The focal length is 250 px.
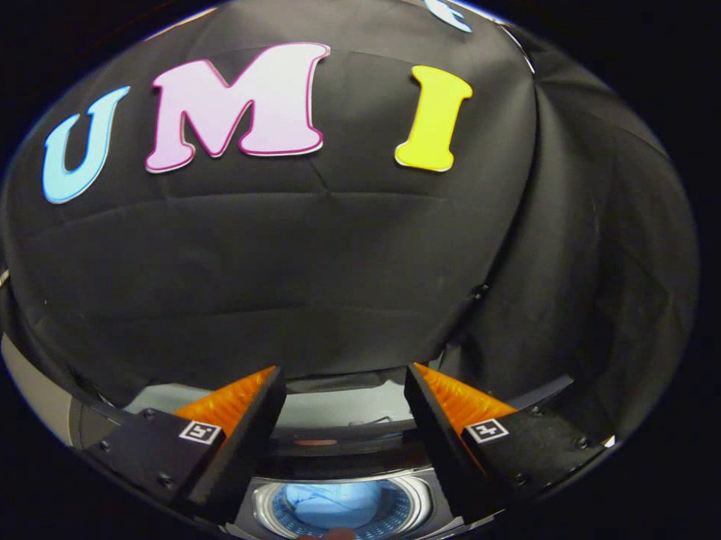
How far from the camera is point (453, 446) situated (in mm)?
65

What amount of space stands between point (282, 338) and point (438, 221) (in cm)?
52.1

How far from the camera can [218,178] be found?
390 millimetres

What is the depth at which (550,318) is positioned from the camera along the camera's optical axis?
50.2 centimetres

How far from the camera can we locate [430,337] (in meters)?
0.723

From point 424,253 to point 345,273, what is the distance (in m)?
0.196

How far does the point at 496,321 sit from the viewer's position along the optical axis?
2.069 feet

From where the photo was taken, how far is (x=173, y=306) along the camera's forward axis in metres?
0.493

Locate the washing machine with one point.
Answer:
(341, 450)

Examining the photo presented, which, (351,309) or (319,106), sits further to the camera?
(351,309)

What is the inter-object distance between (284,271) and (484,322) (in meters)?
0.588

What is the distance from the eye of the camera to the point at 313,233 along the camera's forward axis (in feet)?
1.645

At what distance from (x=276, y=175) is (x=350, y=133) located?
0.552 ft

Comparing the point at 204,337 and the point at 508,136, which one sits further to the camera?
the point at 204,337

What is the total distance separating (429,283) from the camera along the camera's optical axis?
2.051 ft

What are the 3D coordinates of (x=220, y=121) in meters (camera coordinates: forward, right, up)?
(0.321, -0.254, 0.327)

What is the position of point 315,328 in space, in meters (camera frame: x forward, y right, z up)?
(0.620, -0.118, -0.174)

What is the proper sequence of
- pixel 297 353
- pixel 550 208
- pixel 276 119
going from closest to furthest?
1. pixel 276 119
2. pixel 550 208
3. pixel 297 353
